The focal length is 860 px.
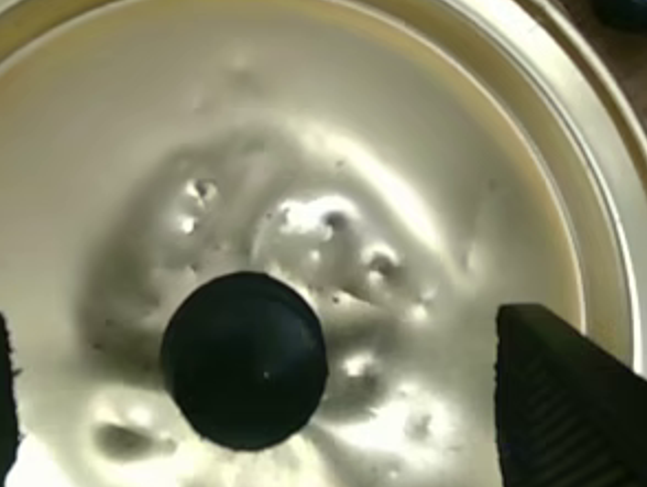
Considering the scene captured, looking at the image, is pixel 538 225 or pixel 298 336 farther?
pixel 538 225

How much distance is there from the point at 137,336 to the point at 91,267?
0.014 m

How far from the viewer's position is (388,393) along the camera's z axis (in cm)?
15.6

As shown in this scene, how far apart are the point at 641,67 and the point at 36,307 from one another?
0.172 metres

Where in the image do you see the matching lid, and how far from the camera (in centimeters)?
(291,122), 15.6 centimeters

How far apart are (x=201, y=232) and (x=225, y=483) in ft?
0.142

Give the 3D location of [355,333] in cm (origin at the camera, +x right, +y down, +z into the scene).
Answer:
(0.6, 1.6, 15.5)

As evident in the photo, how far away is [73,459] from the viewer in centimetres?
15.2

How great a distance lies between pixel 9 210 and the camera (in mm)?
152

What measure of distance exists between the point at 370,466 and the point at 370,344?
0.021 meters

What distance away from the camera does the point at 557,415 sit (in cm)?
9.6

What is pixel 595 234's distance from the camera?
166 millimetres

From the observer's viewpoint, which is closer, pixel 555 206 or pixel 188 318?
pixel 188 318

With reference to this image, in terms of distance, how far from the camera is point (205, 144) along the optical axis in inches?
6.06

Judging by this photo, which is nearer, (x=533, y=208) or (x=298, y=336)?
(x=298, y=336)

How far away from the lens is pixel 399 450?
0.518 ft

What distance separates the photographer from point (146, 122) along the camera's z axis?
154 mm

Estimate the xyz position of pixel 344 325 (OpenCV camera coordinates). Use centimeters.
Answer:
(0.4, 1.4, 15.5)
